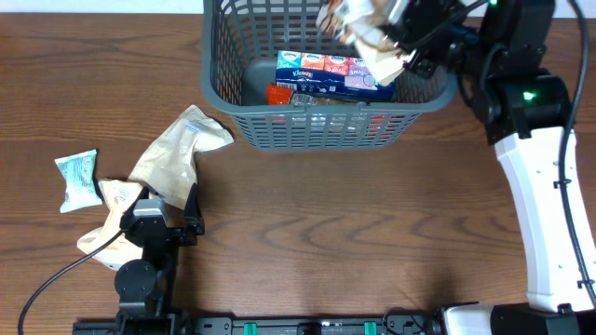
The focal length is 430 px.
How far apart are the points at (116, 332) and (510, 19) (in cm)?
65.6
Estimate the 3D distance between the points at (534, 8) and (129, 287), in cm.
58.2
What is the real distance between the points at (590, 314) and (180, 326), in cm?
56.6
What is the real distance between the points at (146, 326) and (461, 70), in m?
0.563
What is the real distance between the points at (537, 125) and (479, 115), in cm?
6.0
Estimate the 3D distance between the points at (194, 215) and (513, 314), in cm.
46.9
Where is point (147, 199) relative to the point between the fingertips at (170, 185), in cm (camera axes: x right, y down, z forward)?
-4.0, 2.4, -0.4
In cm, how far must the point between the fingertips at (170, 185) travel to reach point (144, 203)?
5.4
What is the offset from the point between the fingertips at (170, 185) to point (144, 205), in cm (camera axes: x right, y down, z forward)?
-4.4, 3.4, -0.5
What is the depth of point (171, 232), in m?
0.678
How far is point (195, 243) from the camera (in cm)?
72.1
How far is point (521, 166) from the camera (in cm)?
43.5
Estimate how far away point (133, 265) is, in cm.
58.9
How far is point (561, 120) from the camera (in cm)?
43.2
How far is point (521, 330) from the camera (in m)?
0.435
